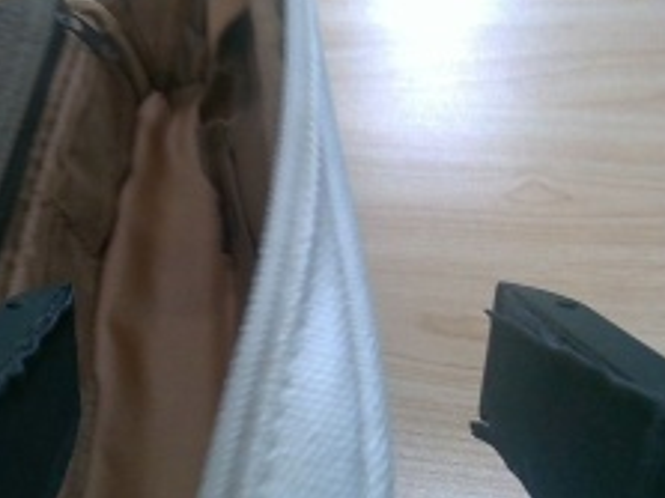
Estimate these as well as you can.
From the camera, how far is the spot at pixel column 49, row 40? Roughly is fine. 19 cm.
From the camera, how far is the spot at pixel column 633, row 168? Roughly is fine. 25 cm.
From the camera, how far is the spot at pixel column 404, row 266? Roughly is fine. 21 cm.
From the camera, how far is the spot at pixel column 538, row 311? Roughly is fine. 10 cm.
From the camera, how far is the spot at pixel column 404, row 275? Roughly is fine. 21 cm.
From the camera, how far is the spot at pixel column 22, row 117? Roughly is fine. 17 cm.
